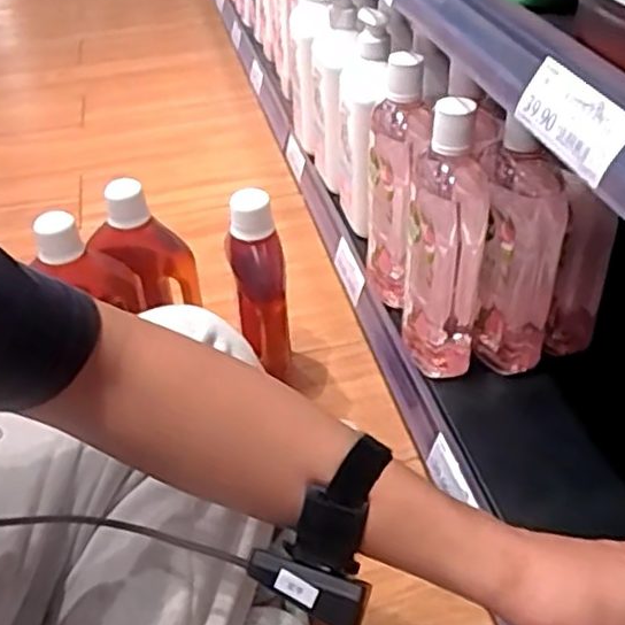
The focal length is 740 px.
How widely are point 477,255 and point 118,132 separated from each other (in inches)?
41.05

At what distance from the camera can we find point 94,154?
144.4 centimetres

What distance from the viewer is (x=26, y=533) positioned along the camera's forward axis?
0.508 metres

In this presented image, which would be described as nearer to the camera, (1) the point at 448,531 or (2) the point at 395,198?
(1) the point at 448,531

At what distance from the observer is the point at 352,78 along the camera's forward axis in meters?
0.860

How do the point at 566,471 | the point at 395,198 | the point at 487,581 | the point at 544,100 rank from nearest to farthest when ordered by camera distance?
the point at 487,581
the point at 544,100
the point at 566,471
the point at 395,198

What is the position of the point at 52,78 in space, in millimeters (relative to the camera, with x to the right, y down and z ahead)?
(-628, -564, 1764)

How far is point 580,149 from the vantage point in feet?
1.372

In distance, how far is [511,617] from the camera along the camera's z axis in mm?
390

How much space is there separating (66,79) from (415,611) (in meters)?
1.519

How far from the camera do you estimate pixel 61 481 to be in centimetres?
52.7

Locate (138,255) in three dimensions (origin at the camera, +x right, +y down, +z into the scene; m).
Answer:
(-0.196, -0.064, 0.831)

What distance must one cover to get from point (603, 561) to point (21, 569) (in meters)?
0.370

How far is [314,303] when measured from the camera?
102.9 cm

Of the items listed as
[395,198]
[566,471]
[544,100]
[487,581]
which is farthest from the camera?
[395,198]

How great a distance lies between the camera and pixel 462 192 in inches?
25.39

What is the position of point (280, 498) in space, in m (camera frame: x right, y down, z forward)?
(-0.018, 0.103, 0.415)

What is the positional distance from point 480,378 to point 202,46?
4.955 ft

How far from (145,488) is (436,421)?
0.928 feet

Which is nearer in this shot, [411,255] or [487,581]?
[487,581]

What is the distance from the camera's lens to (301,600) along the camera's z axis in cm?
42.3

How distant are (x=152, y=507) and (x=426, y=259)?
30.8 centimetres

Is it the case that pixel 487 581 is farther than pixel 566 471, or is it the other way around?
pixel 566 471
